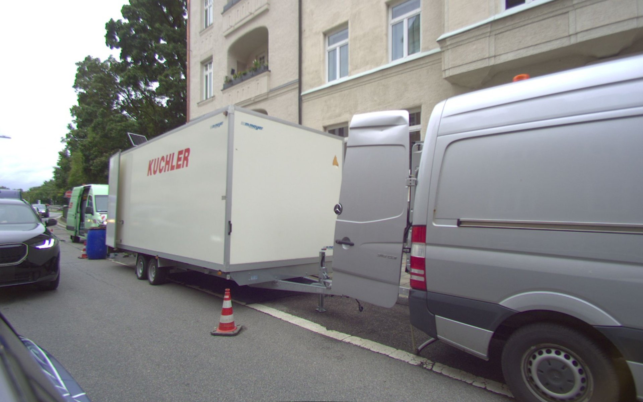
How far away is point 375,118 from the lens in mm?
3538

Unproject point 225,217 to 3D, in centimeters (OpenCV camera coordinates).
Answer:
(-126, 24, 462)

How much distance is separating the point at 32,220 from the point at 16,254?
1.40 metres

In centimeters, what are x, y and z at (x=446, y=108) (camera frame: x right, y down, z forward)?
(120, -82, 308)

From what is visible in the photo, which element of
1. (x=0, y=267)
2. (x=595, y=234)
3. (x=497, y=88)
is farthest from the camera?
(x=0, y=267)

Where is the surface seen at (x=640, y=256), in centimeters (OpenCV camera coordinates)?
(201, 34, 208)

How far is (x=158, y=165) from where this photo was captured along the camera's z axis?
6.48m

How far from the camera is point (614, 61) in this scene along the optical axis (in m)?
2.30

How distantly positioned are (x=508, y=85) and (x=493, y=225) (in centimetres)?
113

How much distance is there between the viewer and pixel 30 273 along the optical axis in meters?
5.55

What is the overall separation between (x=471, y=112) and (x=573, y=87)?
0.71 meters

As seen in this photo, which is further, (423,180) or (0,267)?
(0,267)

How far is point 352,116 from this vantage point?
3713mm

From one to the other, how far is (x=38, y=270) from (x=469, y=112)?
264 inches

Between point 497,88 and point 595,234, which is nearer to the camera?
point 595,234

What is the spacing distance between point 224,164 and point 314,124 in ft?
5.81

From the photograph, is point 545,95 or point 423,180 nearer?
point 545,95

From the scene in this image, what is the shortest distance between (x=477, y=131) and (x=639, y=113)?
38.9 inches

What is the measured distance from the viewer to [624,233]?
212cm

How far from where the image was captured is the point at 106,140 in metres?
29.1

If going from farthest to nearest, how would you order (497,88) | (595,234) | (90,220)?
(90,220) → (497,88) → (595,234)

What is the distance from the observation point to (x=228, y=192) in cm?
463

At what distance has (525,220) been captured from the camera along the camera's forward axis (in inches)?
98.6
